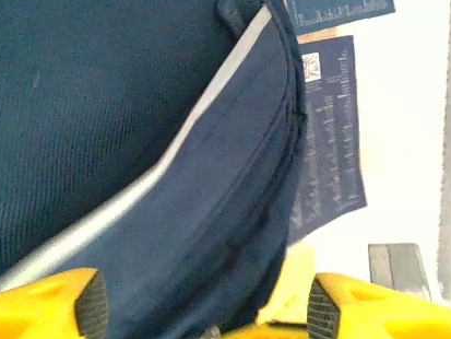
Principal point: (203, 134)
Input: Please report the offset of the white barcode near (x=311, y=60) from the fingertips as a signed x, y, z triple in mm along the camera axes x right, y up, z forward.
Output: (101, 104, 309)
